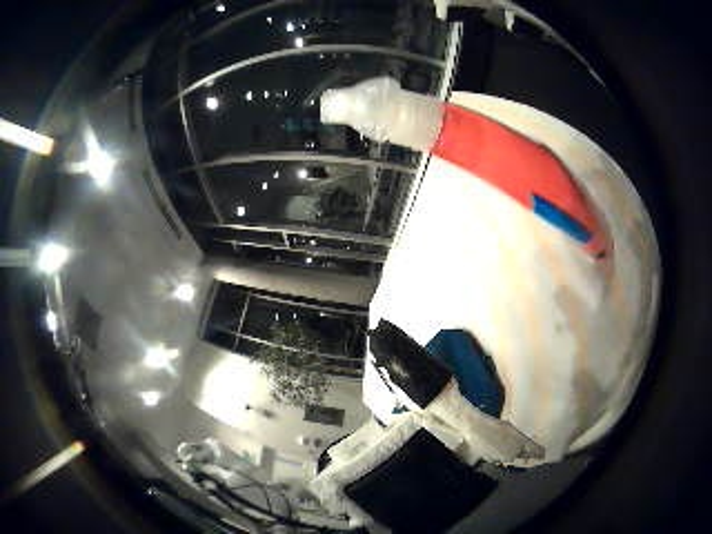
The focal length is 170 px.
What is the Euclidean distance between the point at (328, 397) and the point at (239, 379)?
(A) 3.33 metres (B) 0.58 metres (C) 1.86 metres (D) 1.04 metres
C
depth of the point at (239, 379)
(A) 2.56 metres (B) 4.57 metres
A
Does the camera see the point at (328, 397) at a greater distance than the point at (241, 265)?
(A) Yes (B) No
B
